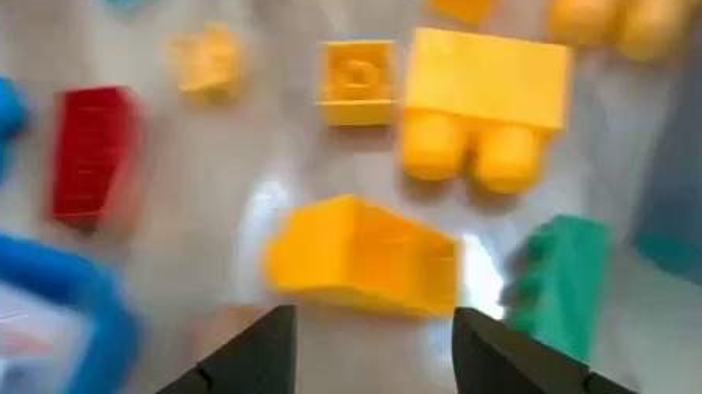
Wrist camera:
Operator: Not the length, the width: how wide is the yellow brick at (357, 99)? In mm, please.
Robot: 30
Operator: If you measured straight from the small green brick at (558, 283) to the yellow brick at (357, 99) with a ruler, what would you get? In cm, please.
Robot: 11.5
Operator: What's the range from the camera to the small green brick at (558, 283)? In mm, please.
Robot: 181
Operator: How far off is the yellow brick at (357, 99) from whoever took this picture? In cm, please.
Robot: 22.8
